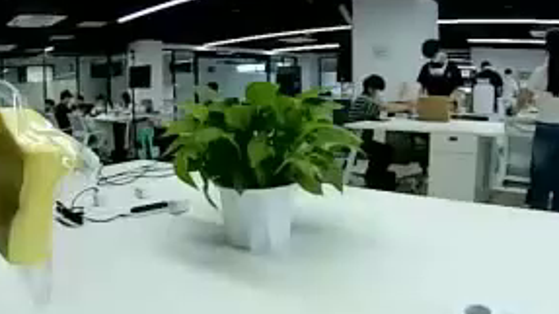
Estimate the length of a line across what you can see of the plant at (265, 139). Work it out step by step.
Actual size: about 35.0 cm
Edges: (176, 144), (355, 134)
Size in pixels = sqrt((355 - 176)^2 + (144 - 134)^2) = 179 px
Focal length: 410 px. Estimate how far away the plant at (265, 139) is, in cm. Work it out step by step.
Distance from the camera = focal length * actual size / size in pixels = 410 * 35.0 / 179 = 80.2 cm
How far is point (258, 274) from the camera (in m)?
0.70
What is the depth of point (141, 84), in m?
5.64
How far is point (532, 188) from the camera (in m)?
2.47
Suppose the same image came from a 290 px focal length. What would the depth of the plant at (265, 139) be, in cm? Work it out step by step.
Distance from the camera = focal length * actual size / size in pixels = 290 * 35.0 / 179 = 56.7 cm
